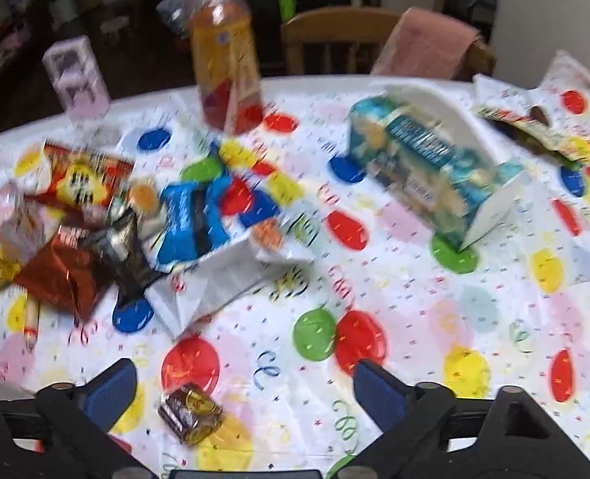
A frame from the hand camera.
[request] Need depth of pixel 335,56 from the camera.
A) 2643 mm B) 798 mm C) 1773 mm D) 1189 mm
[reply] B
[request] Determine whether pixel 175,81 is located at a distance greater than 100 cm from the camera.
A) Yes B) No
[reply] A
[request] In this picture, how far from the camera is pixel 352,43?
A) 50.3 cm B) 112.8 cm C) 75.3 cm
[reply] C
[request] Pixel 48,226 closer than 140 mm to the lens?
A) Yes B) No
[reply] B
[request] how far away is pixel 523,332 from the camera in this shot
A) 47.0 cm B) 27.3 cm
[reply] B
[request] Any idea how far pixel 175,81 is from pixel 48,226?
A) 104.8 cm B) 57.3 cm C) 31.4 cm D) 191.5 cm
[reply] D
